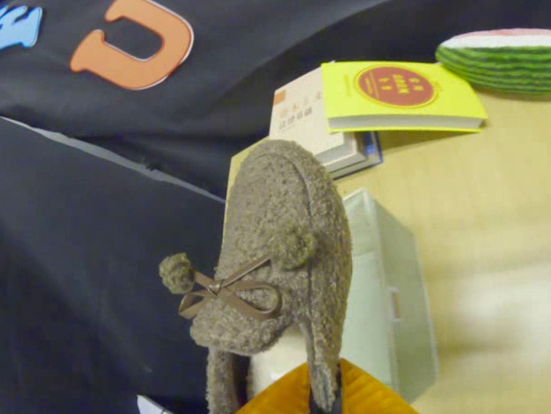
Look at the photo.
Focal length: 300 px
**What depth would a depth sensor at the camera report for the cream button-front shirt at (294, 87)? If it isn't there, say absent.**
absent

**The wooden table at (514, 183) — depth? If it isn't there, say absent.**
0.346 m

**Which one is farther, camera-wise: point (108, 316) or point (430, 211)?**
point (108, 316)

